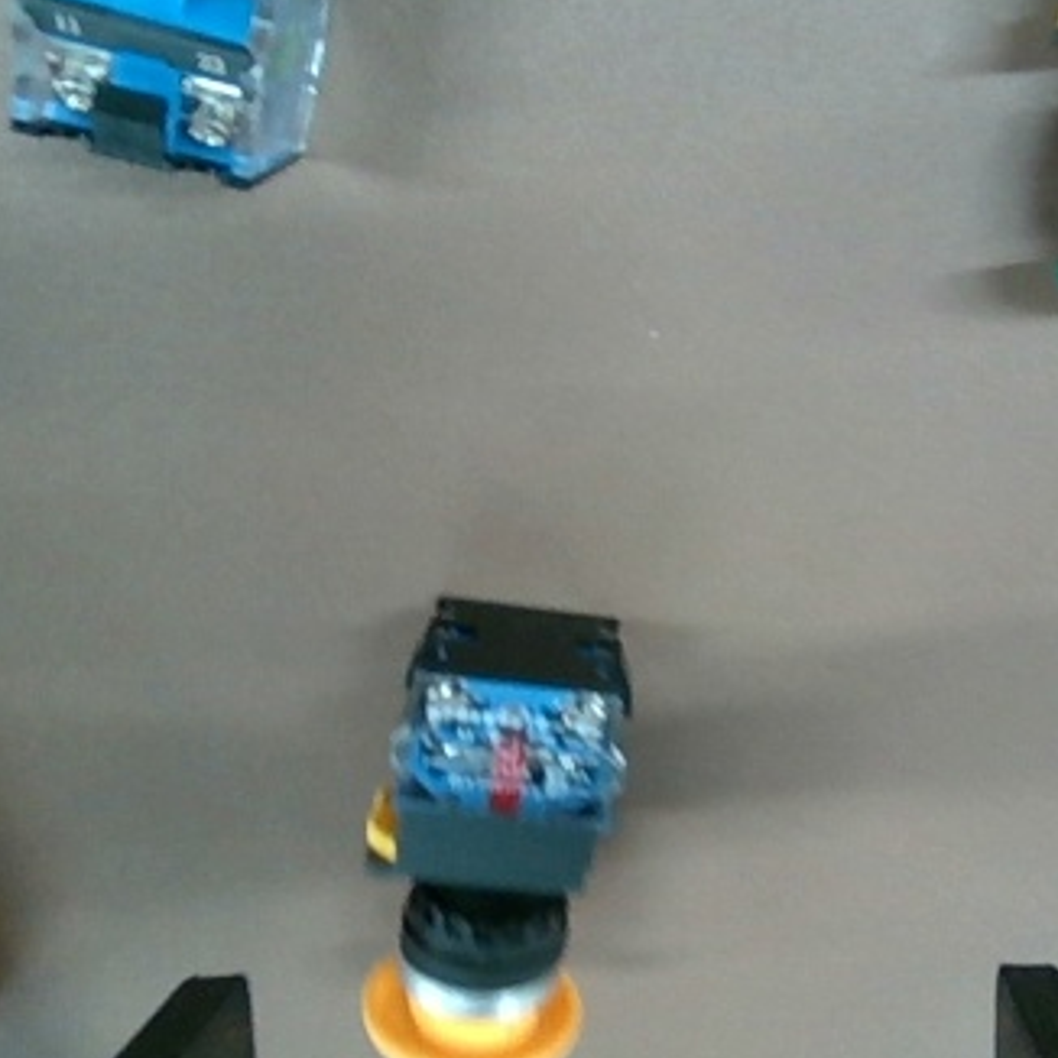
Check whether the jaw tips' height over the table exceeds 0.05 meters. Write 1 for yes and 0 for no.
1.
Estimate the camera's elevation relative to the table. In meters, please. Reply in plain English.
The camera is 0.201 meters above the table.
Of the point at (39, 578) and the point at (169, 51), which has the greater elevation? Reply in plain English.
Of the point at (39, 578) and the point at (169, 51), the point at (169, 51) is higher.
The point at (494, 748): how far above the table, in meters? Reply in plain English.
Relative to the table, the height of the point at (494, 748) is 0.028 meters.
